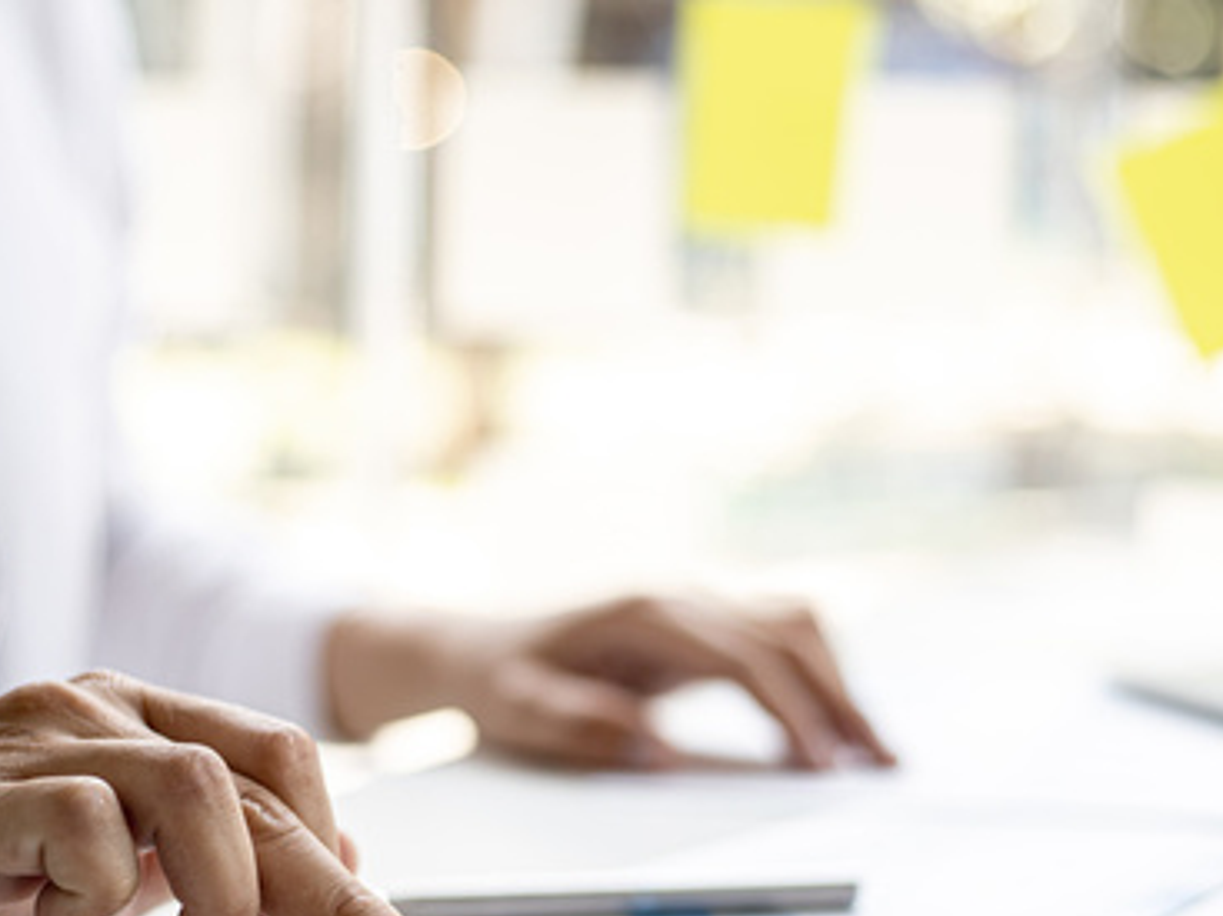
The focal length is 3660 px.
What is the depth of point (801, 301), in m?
1.590
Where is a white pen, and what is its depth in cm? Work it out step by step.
Pixel: (624, 904)
Edge pixels: (398, 907), (858, 894)
Span in pixels = sqrt((858 - 398)**2 + (907 - 894)**2) = 460 px
Physical span ~ 9.8 cm
Distance from the camera = focal length * physical span / span in pixels = 3660 * 9.8 / 460 = 78.0 cm
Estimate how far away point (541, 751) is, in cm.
96.9
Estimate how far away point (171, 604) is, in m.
1.071
